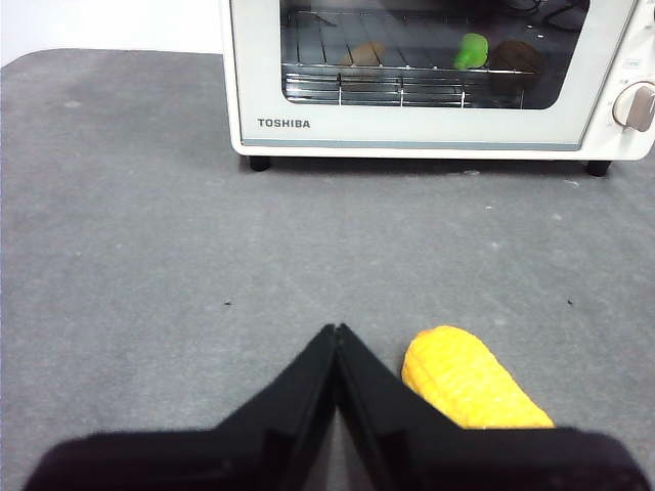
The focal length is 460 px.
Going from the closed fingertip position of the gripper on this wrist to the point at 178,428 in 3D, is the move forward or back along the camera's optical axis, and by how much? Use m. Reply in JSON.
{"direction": "forward", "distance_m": 0.099}

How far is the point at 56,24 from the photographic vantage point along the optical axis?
66.6 cm

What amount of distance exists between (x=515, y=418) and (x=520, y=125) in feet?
0.926

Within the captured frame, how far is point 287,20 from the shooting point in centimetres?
33.4

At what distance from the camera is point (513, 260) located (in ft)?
1.112

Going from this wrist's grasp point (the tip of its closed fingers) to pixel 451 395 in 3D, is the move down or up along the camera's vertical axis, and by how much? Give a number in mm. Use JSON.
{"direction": "down", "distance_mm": 34}

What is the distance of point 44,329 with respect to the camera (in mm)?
264

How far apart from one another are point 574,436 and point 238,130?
1.184ft

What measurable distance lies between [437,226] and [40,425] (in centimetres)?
28.3

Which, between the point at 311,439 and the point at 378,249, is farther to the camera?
the point at 378,249

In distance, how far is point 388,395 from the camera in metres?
0.089

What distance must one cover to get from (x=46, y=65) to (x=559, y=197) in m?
0.645

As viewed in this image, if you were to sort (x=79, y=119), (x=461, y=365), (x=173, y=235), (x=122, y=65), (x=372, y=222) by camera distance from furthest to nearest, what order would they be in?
1. (x=122, y=65)
2. (x=79, y=119)
3. (x=372, y=222)
4. (x=173, y=235)
5. (x=461, y=365)

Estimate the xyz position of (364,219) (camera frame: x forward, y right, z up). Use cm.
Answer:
(37.0, 2.3, 2.1)

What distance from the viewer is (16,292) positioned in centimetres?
28.6

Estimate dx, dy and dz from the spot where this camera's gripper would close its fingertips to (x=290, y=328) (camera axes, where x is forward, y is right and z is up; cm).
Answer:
(15.2, -2.8, -1.9)

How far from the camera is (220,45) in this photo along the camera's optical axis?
0.697 meters

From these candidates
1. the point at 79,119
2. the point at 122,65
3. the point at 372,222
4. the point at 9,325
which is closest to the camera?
the point at 9,325

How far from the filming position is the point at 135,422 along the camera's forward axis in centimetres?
22.3

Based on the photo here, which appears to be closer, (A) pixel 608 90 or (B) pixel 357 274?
(B) pixel 357 274

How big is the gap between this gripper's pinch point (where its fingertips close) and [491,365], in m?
0.115

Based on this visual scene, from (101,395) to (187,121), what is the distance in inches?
13.41

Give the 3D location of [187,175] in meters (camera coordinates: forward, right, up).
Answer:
(0.410, -0.130, 0.062)

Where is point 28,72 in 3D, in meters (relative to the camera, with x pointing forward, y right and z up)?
(0.593, -0.392, 0.222)

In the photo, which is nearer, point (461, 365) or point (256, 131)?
point (461, 365)

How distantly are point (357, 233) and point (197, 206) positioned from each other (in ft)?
0.429

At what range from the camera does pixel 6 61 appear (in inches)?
26.85
